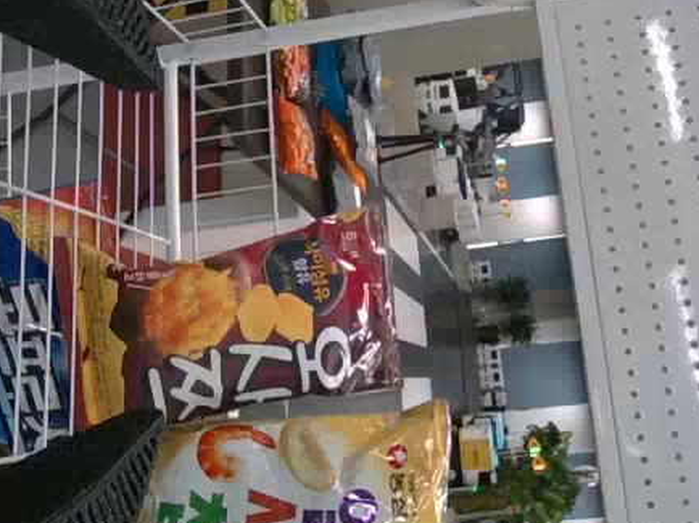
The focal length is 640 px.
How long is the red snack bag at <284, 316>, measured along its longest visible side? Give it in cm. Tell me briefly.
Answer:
My estimate is 21.3 centimetres.
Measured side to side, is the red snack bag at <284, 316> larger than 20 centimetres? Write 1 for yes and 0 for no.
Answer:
0
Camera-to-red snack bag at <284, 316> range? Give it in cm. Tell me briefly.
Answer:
47.6 centimetres or so.
